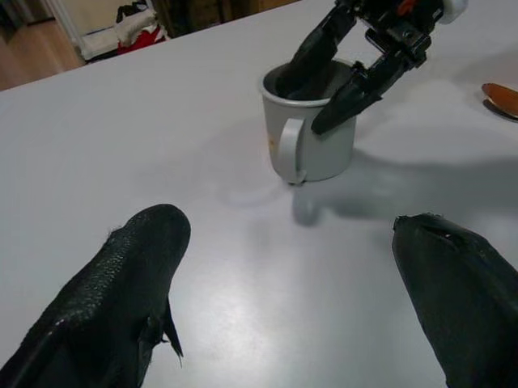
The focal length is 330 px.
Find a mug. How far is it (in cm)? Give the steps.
Pixel: (303, 157)
Edge pixels: (305, 85), (315, 180)
Size in the image = sqrt((315 - 305)^2 + (180 - 85)^2) = 96 px
Actual size ≈ 8.4 cm
Distance = focal length * actual size / size in the image = 330 * 8.4 / 96 = 28.9 cm
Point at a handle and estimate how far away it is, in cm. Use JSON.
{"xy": [290, 137], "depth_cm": 25.8}
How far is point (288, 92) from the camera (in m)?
0.283
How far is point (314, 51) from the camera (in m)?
0.256
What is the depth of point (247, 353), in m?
0.213
